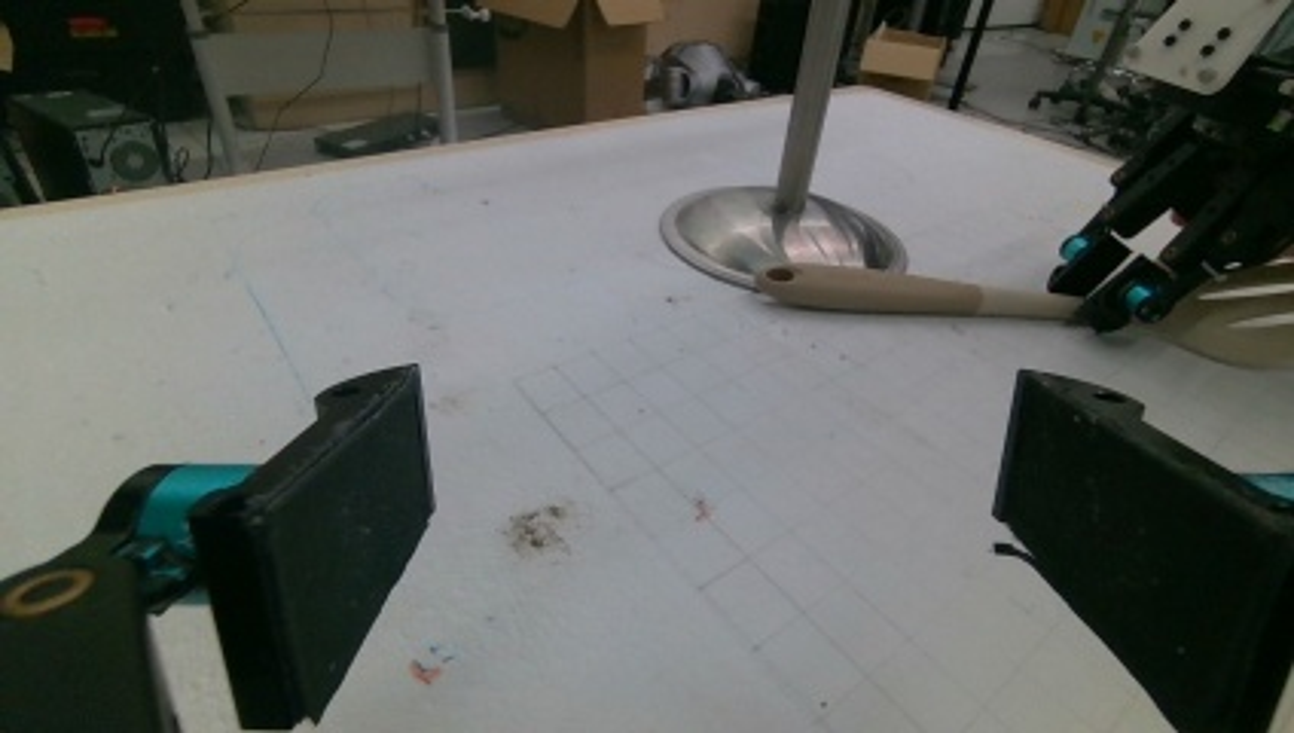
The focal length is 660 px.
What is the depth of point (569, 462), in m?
0.23
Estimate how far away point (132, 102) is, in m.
1.79
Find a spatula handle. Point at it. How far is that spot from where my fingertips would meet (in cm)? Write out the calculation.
Where the fingertips would meet: pixel (707, 403), depth: about 11.2 cm
Spatula handle: pixel (810, 285), depth: about 32.2 cm
Ahead = object depth - fingertip depth = 32.2 - 11.2 = 21.0 cm
Right of the fingertips: about 7.0 cm
Down from the fingertips: about -4.5 cm
Straight-line distance = sqrt(ahead^2 + right^2 + down^2) = sqrt(21.0^2 + 7.0^2 + (-4.5)^2) = 22.6 cm
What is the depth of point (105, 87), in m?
1.75
